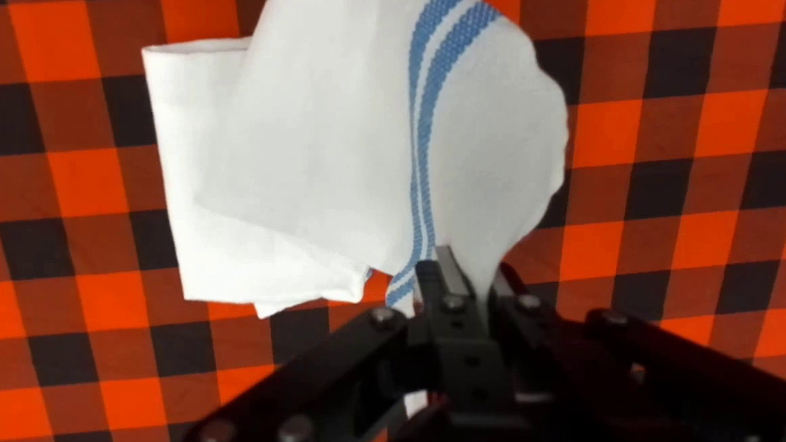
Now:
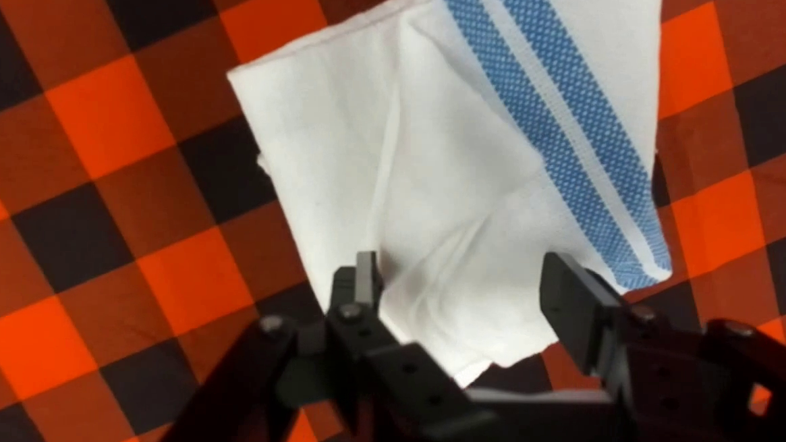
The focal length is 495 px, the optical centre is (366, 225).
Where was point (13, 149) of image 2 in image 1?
out of view
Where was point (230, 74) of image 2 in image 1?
[144, 51]
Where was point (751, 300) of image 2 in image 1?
hidden
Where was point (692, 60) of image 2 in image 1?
hidden
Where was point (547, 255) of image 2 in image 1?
moved
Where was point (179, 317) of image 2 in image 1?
[68, 204]
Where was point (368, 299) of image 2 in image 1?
on the gripper
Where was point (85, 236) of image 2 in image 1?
[10, 122]
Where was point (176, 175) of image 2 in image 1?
[94, 100]
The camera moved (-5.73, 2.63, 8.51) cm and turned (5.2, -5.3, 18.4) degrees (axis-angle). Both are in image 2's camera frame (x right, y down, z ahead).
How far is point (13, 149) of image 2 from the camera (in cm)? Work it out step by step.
Match in image 1: out of view, so can't triangulate
Depth by eye ≈ 21.8 cm
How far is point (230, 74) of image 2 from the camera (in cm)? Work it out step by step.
Match in image 1: (144, 51)
Lens distortion: small
Corrected for the turn = (144, 51) rotated by (-5.2, 5.3, -18.4) degrees = (167, 171)
Parallax in y = 171 - 74 = 97 px
Pixels from centre = 171 - 225 = -54 px
Depth = (focal length · move down - pixels from centre · move ahead) / parallax = (495 · 2.63 - (-54) · 8.51) / 97 = (1301.85 - (-459.54)) / 97 = 1761.39 / 97 = 18.2 cm
